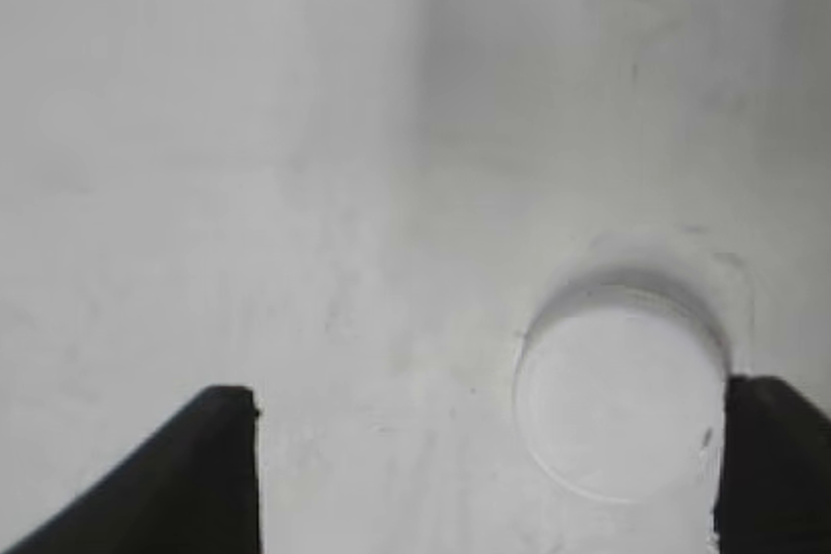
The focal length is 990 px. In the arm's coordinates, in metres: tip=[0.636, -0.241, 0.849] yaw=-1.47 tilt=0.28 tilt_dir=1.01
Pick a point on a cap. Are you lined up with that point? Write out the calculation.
Cap: pixel (621, 395)
Where the gripper would land: (565, 293)
Gap right in the image ≈ 0.012 m
Gap up in the image ≈ -0.020 m
Image right, in the arm's axes = (cos(yaw), sin(yaw)) = (cos(-1.47), sin(-1.47)) = (0.101, -0.995)
Image up, in the arm's axes = (-sin(yaw), cos(yaw)) = (0.995, 0.101)
Move = gap right × image right + gap up × image up = 0.012 × (0.101, -0.995) + (-0.020) × (0.995, 0.101) = (-0.019, -0.014) m
Target = tip + move = (0.636, -0.241) + (-0.019, -0.014) = (0.617, -0.255) m
Distance to move = √((-0.019)² + (-0.014)²) = 0.024 m
Lined up (within 0.02 m)? 0.024 ≥ 0.02, so no
